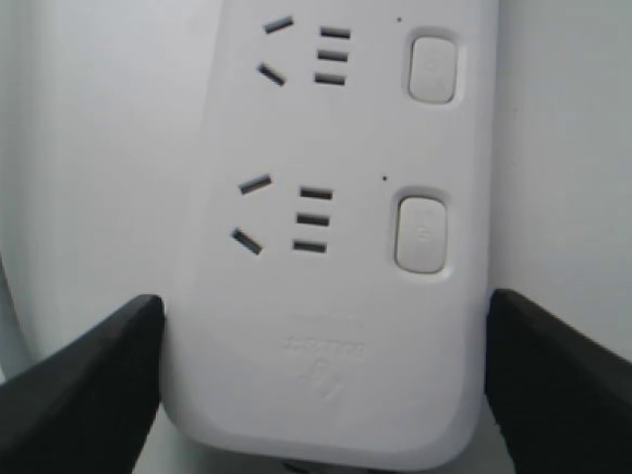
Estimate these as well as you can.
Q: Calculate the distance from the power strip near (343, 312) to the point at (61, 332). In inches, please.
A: around 3.1 in
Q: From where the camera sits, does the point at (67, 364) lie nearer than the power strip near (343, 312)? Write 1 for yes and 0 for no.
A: 1
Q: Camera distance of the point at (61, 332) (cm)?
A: around 14.5 cm
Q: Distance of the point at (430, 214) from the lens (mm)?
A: around 122 mm
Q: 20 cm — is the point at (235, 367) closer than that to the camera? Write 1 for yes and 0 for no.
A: 1
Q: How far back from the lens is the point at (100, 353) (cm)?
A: around 9.2 cm
